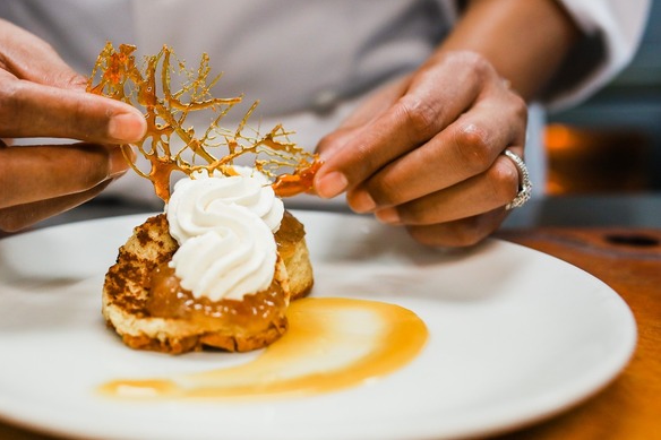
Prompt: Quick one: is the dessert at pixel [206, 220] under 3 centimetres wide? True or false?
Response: false

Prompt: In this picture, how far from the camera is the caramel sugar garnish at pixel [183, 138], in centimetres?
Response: That's 39.9 centimetres.

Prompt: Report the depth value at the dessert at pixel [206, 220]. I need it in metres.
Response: Close to 0.388 metres.

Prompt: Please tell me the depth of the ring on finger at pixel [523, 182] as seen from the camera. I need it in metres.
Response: 0.426 metres from the camera.

